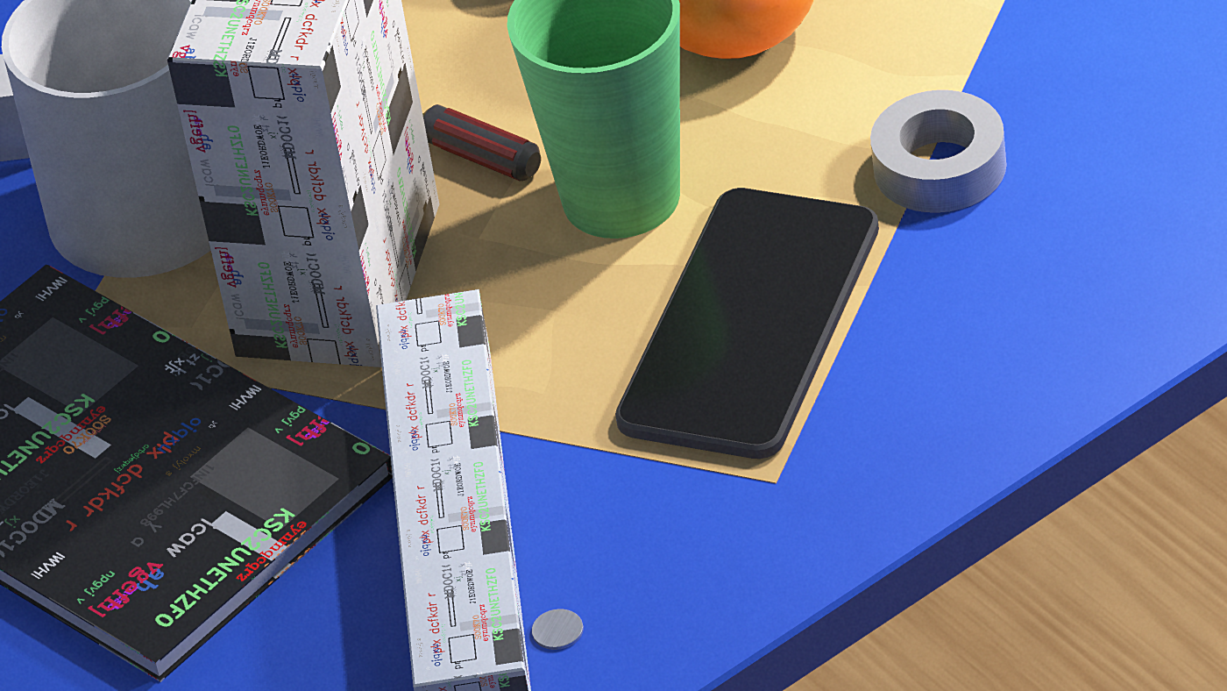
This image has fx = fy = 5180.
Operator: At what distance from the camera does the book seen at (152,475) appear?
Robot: 2.1 m.
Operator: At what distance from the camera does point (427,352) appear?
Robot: 2.1 m.
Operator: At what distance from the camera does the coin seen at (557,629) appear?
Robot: 2.0 m.
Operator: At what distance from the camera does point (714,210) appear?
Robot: 2.2 m.
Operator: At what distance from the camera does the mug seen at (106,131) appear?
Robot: 2.2 m.
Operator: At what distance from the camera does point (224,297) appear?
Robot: 2.1 m.
